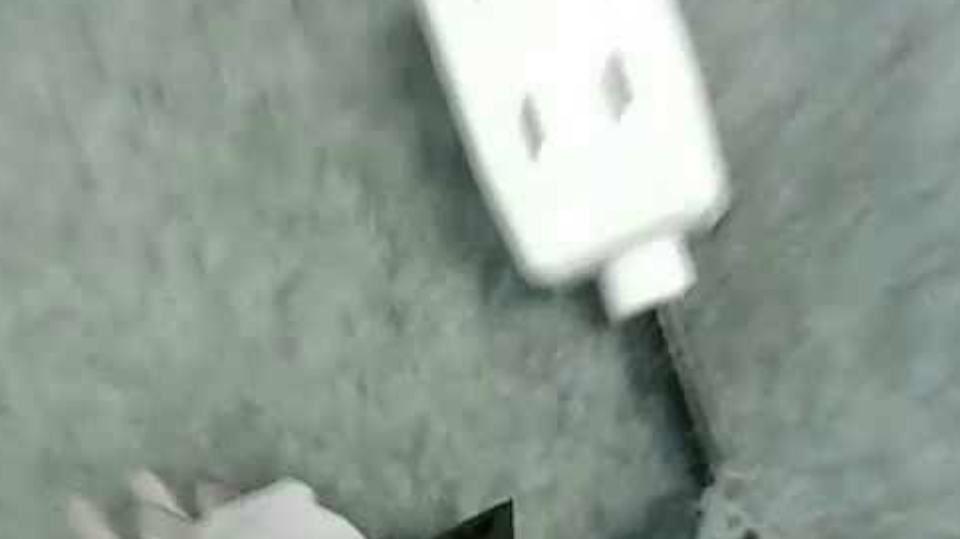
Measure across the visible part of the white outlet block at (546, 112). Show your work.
Real size ≈ 3.2 cm
Edges: (462, 140), (696, 65)
Apparent size = √((696 - 462)² + (140 - 65)²) = 246 px
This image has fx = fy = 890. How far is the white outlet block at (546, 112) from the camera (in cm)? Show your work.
Distance = focal length × real size / apparent size = 890 × 3.2 / 246 = 11.6 cm
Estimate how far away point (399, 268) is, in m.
0.139
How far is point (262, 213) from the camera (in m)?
0.144
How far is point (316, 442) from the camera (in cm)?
14.6
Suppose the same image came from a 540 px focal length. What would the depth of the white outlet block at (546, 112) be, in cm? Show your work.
Distance = focal length × real size / apparent size = 540 × 3.2 / 246 = 7.0 cm
